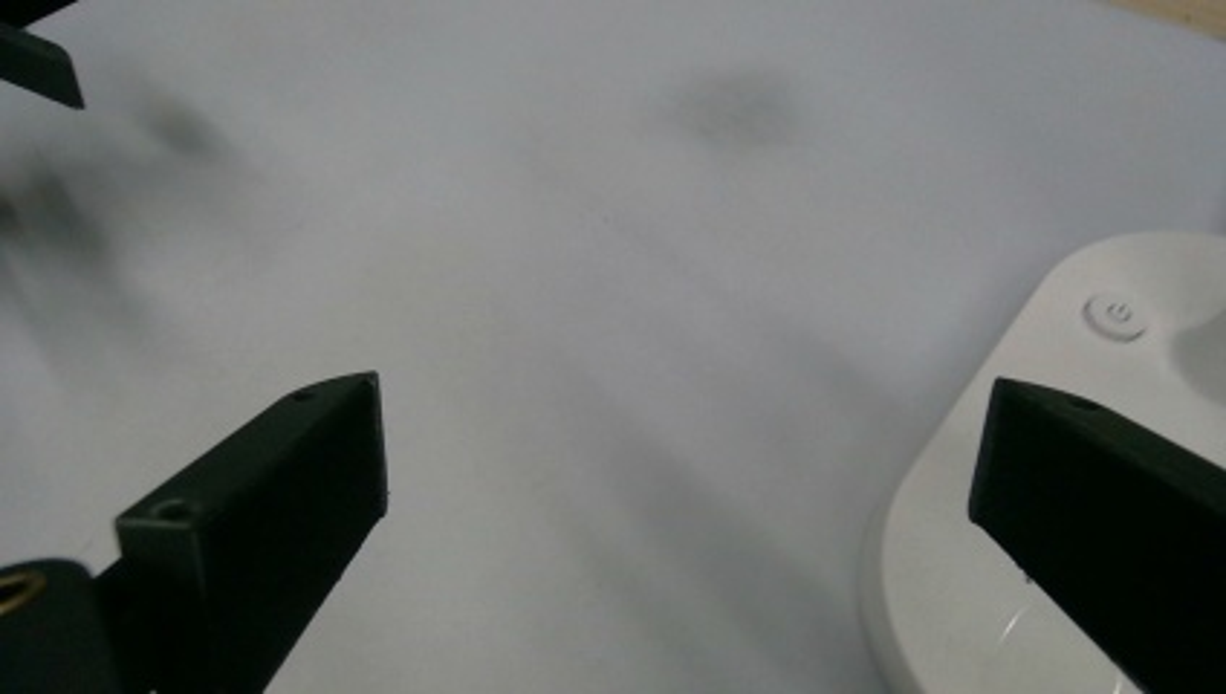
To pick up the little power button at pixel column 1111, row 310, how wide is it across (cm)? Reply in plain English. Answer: Something like 1.7 centimetres.
